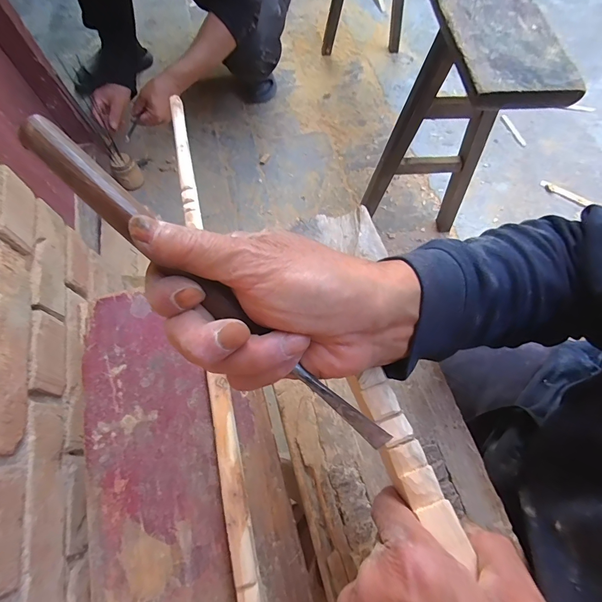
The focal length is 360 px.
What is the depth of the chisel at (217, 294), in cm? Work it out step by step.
Opposite edges: (24, 120), (379, 449)
Real span ≈ 25.4 cm
Span in pixels = √((379 - 24)² + (449 - 120)²) = 484 px
Depth = focal length · real span / span in pixels = 360 · 25.4 / 484 = 18.9 cm
